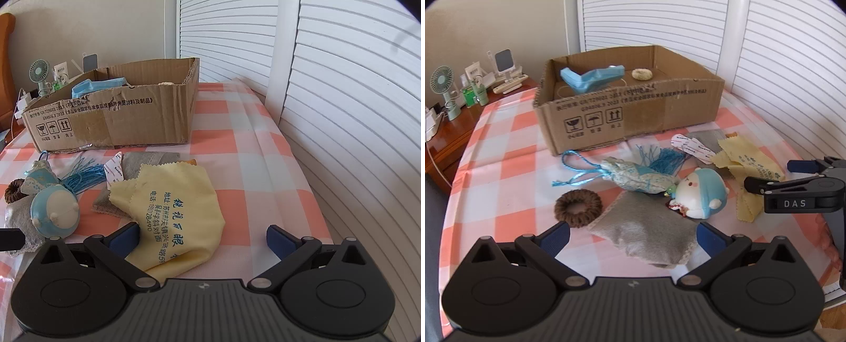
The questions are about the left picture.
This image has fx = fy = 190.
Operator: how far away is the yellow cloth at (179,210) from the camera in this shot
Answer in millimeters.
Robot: 142
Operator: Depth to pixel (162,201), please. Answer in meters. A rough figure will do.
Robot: 0.15
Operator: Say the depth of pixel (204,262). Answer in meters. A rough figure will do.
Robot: 0.13
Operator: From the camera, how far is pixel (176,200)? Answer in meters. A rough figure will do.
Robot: 0.15
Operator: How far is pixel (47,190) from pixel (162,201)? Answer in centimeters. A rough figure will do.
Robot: 10
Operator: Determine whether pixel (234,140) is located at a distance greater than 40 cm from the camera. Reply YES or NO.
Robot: NO
